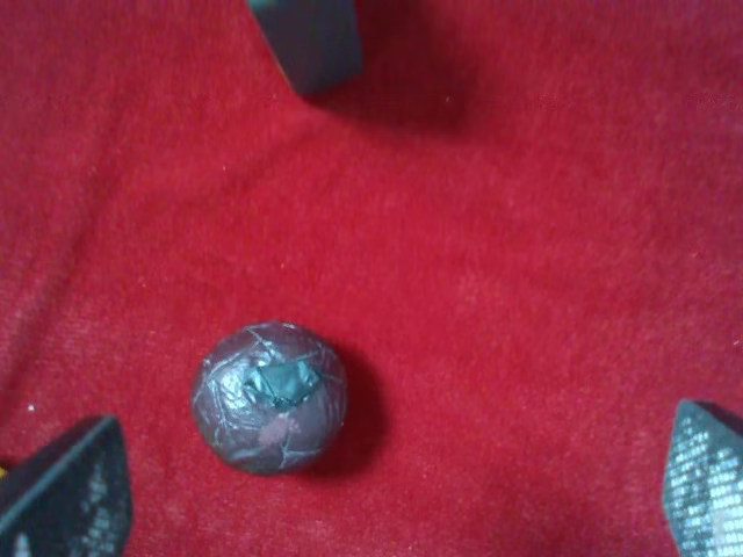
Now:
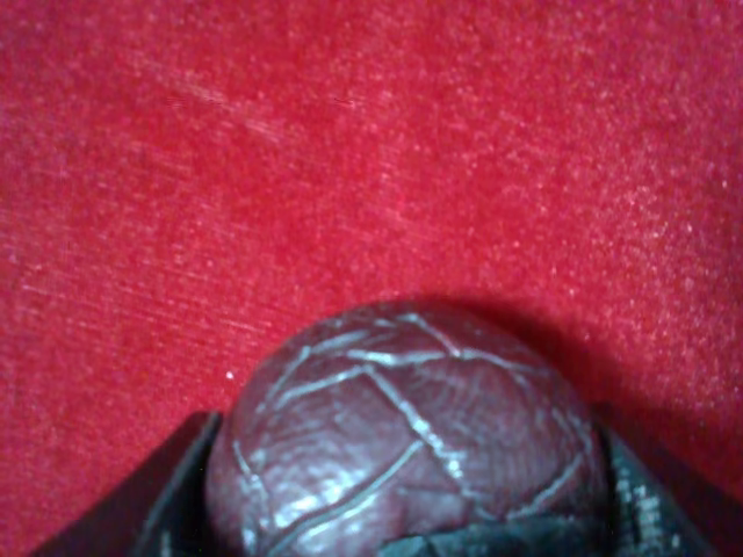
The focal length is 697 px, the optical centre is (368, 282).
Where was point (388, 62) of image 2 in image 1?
[299, 243]
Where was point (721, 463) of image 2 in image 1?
on the gripper
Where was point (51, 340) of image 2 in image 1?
[156, 367]
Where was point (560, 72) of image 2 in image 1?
[361, 244]
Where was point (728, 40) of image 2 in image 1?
[418, 230]
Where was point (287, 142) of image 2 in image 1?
[261, 274]
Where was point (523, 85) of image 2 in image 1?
[349, 249]
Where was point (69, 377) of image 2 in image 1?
[161, 385]
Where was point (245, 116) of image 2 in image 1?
[245, 265]
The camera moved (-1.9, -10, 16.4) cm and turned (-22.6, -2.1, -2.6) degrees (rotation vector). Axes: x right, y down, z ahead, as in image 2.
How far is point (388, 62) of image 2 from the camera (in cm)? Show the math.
In image 1: (299, 243)
Lens distortion: small
Without the rotation = (299, 243) rotated by (22.6, 2.1, 2.6) degrees = (328, -57)
Shift in y = -57 - 62 = -119 px
Pixels from centre = -57 - 282 = -339 px
Depth = (focal length · move down - pixels from centre · move ahead) / shift = (697 · (-10) - (-339) · 16.4) / (-119) = (-6970 - (-5559.6)) / (-119) = -1410.4 / (-119) = 11.9 cm
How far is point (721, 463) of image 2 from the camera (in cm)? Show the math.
In image 1: it moves with the camera, so can't triangulate
Estimated depth ≈ 9.6 cm
